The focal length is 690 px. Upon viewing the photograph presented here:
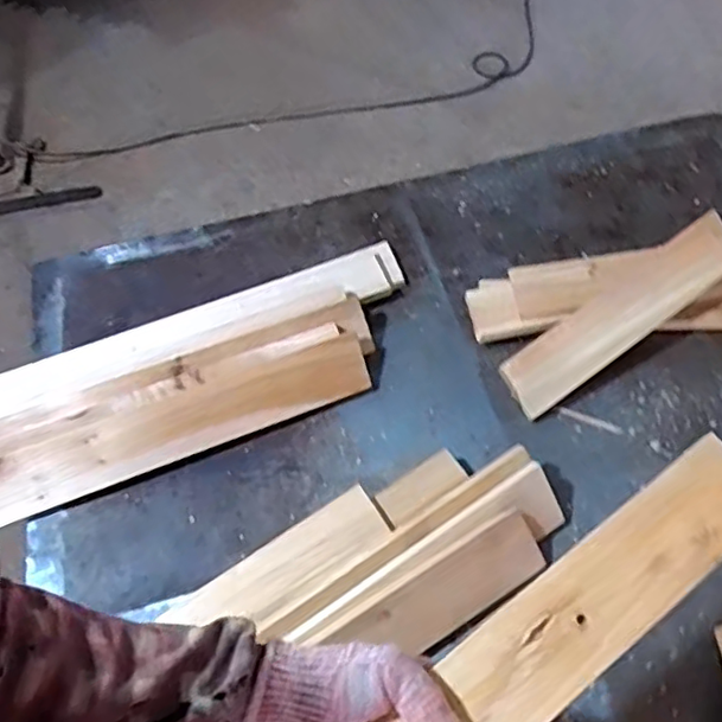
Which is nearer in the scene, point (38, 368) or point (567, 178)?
point (38, 368)

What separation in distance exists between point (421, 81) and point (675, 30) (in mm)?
721

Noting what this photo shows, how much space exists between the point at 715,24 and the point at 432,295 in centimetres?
167.1

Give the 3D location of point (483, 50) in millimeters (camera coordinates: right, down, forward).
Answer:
(359, -908, 1992)

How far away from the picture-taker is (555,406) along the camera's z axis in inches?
29.51

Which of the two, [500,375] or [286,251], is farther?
[286,251]

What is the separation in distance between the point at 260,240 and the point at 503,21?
1.51 metres

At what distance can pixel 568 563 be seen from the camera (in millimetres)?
469

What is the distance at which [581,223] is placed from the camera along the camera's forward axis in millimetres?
908

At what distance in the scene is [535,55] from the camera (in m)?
1.96

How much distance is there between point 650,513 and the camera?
0.48 meters

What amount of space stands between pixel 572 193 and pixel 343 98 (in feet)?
4.21

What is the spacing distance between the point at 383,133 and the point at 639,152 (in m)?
1.14

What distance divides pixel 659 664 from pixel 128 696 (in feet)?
1.54

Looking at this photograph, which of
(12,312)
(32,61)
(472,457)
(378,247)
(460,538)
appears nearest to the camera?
(460,538)

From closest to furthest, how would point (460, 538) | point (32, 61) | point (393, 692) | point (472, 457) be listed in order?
point (393, 692)
point (460, 538)
point (472, 457)
point (32, 61)

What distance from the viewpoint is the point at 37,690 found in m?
0.36

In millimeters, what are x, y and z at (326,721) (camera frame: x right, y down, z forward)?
(-20, 219, 423)

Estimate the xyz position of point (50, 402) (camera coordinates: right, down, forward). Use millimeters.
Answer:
(-334, 45, 762)

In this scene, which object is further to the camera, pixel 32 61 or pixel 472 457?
pixel 32 61

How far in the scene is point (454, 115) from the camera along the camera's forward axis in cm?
195.8

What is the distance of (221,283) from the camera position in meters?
0.90

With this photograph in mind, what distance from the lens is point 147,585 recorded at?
0.70 m
